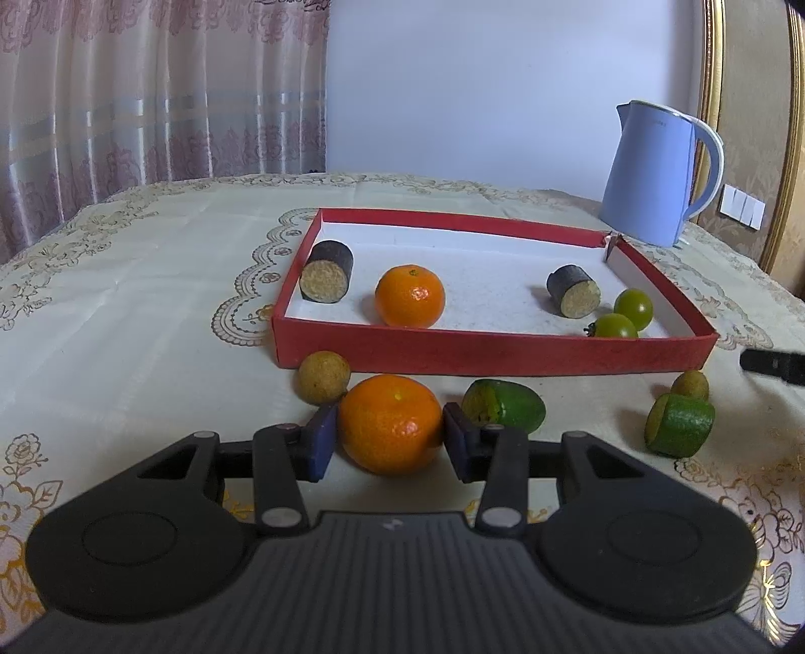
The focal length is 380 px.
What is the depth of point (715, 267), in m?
0.45
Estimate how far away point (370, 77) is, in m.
1.07
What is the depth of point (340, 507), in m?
0.13
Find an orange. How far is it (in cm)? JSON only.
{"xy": [390, 424], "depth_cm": 13.1}
